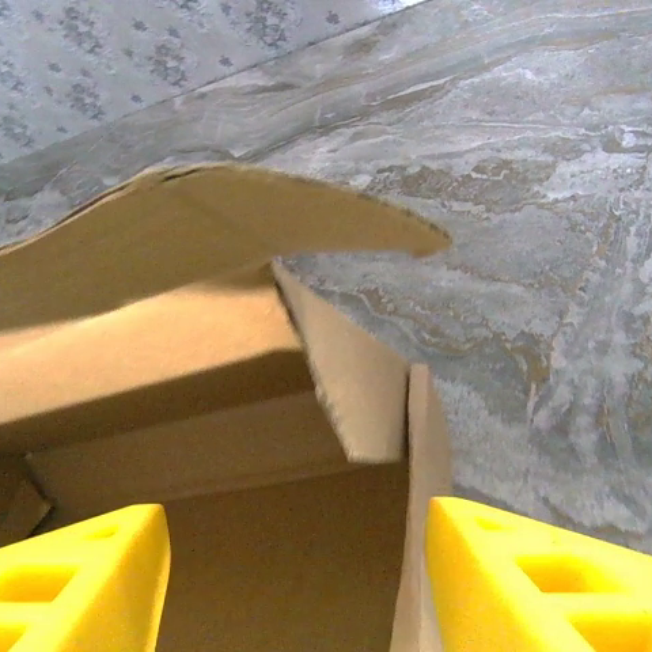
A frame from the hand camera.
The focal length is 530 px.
(1) Moving forward 5.3 cm along where it's aimed, does the hand stay short of the cardboard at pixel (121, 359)?
A: Yes
B: No
Solution: A
(2) How far left/right must the TCP travel to sit in line with the cardboard?
A: 6.2 cm to the right
B: 6.2 cm to the left
Solution: B
